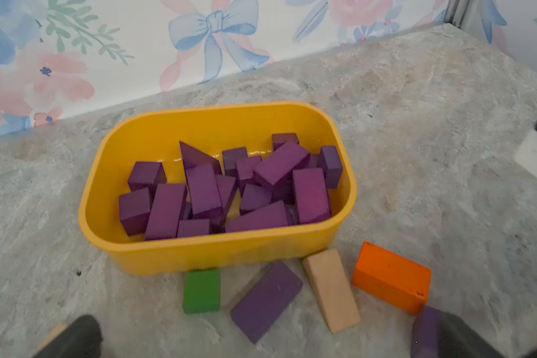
Operator: In this picture, how far from the camera is the yellow storage bin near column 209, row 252, in cm?
Robot: 29.1
Operator: from the fingertips, is the purple bar under 39 centimetres away
Reply YES or NO.
Robot: YES
Operator: How far across, left or right, is the yellow storage bin from the jaws, in cm?
Robot: 5.0 left
Operator: The gripper needs to line up with the purple cube; what side-to-side move does that take, in cm?
Robot: 11.8 right
Operator: What forward advance puts the fingertips level with the purple cube, in cm?
Robot: 10.6
